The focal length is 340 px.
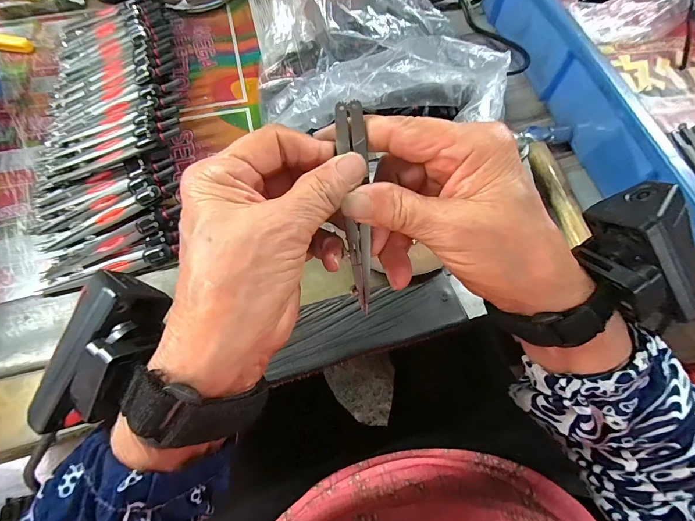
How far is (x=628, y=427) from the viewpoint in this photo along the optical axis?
7.80 inches

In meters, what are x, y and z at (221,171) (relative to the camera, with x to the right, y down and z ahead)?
(-0.055, -0.039, 0.145)

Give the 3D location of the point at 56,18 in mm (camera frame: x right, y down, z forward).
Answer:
(-388, -320, 437)

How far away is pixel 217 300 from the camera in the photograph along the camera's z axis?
12.4 centimetres

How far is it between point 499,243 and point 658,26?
1.738ft

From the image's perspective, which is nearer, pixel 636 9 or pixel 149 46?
pixel 149 46

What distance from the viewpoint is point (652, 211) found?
6.19 inches

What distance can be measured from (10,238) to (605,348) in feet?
1.508

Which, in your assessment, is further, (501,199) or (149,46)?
(149,46)

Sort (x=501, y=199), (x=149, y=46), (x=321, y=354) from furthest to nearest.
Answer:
(x=149, y=46) → (x=321, y=354) → (x=501, y=199)

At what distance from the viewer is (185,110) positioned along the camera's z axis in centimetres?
37.0

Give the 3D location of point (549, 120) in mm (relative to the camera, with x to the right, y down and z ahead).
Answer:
(221, -153, 387)

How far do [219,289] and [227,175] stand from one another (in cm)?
5.2

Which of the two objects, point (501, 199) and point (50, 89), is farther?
point (50, 89)

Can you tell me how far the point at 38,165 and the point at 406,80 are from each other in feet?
1.247

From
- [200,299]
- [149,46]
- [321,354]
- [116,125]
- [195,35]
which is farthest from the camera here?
[195,35]

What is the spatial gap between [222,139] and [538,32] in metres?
0.359

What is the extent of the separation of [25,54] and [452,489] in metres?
0.664

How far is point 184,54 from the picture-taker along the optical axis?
1.363 feet

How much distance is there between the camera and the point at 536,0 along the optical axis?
14.51 inches

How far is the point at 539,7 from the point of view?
1.206ft

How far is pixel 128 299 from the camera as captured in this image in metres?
0.145

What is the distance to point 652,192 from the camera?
164 millimetres
